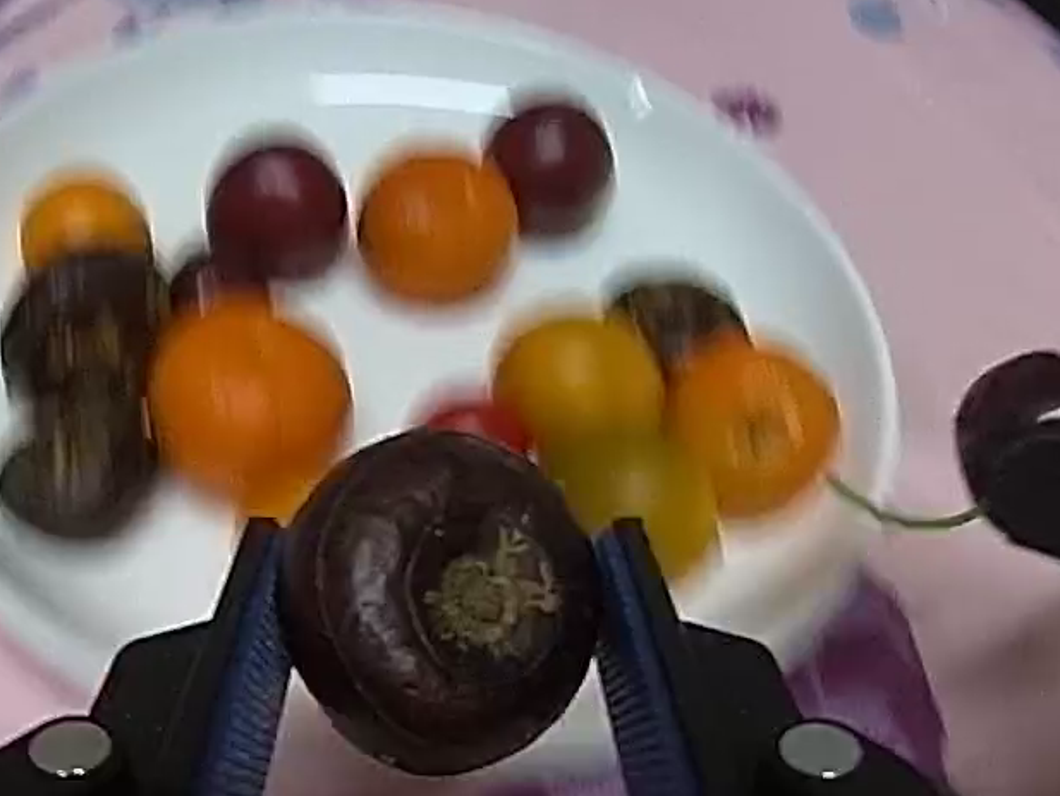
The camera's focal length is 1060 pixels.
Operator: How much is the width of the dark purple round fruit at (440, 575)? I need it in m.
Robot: 0.034m
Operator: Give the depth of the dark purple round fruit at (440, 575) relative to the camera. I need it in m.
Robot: 0.103m
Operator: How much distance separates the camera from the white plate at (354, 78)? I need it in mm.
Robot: 345mm
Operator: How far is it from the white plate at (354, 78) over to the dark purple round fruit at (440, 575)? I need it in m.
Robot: 0.263m
